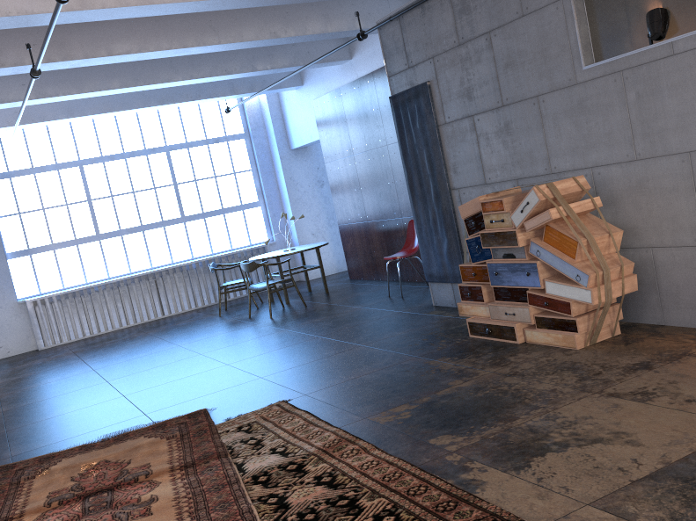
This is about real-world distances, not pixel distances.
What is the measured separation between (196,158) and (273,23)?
576 cm

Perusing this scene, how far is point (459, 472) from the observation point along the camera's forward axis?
4.08 m

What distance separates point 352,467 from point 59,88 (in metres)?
7.56

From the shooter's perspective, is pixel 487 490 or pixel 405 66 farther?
pixel 405 66

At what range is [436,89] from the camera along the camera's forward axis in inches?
323

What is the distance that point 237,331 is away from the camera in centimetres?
1053

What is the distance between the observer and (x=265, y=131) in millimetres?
15036

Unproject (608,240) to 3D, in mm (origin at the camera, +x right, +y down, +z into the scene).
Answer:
(2009, -156, 5945)

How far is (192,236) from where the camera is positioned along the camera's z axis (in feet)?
47.7

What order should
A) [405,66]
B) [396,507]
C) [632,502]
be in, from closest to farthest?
[632,502] → [396,507] → [405,66]

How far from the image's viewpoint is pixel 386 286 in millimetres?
11768

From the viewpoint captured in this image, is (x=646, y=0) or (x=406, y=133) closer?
(x=646, y=0)

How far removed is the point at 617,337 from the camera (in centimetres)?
604

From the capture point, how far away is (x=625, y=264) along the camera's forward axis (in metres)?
5.85

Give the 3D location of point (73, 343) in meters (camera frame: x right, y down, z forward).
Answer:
(-4.55, 1.38, 13.10)

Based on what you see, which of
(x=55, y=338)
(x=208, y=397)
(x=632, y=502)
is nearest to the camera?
(x=632, y=502)

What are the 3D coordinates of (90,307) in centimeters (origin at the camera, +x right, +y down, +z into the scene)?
(-439, 80, 1344)

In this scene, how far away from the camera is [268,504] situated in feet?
13.7

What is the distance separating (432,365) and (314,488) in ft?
7.78

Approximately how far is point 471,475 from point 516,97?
415 centimetres

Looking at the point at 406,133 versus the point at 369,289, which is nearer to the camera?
the point at 406,133

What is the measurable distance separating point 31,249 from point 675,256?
35.6 feet

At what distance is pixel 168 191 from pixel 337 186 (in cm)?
327
